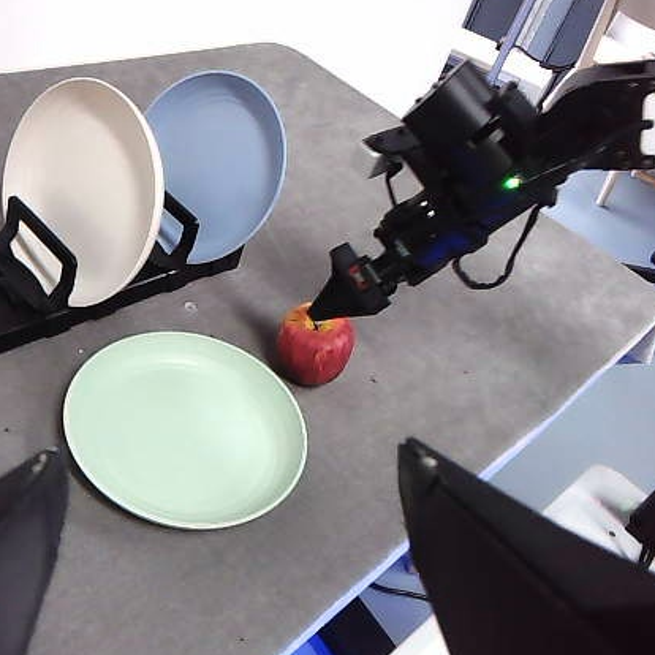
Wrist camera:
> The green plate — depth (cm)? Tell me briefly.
60.0 centimetres or so.
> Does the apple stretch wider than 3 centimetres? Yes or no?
Yes.
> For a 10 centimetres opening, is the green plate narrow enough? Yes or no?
No.
